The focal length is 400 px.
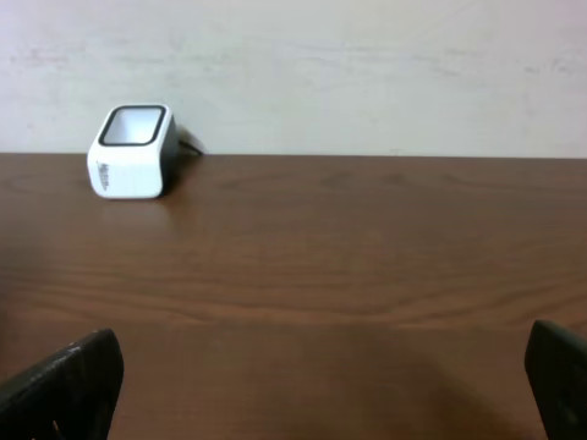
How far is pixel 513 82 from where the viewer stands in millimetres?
514

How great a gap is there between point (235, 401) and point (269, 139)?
15.91 inches

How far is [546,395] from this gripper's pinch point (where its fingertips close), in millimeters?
51

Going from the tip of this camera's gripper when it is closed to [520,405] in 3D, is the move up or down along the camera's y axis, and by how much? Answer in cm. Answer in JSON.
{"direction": "down", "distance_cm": 8.5}

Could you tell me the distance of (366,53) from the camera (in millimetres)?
513

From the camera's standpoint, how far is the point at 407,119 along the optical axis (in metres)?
0.554

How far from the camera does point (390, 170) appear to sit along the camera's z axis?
543 millimetres

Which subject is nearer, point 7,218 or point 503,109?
point 7,218

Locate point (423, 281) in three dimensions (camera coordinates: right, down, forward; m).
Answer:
(0.117, 0.055, 0.350)

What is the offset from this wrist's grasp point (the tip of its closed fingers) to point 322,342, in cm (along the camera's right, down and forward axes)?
(1.7, 5.8, 20.4)

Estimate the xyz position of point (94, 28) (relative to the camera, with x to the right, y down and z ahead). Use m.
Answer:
(-0.259, -0.250, 0.530)

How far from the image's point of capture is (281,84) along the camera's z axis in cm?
54.4

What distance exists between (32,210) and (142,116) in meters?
0.171

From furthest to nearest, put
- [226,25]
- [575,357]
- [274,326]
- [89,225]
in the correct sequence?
1. [226,25]
2. [89,225]
3. [274,326]
4. [575,357]

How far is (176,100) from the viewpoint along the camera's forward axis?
1.871 ft

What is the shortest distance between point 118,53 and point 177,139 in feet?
0.450

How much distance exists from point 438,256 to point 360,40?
30.0cm

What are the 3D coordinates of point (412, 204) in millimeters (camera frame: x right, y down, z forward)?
(142, -18, 464)

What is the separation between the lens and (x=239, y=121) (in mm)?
578

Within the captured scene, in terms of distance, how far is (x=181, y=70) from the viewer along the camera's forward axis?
0.547 meters

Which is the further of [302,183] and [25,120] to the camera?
[25,120]

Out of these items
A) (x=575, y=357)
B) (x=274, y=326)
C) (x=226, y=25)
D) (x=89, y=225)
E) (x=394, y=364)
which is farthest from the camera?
(x=226, y=25)

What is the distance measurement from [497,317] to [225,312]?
221mm

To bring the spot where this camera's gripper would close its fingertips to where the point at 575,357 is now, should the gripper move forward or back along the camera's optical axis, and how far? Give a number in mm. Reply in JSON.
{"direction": "back", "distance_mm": 22}

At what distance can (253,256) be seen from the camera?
1.291 ft

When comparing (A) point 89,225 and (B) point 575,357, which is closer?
(B) point 575,357

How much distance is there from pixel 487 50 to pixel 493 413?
0.445m
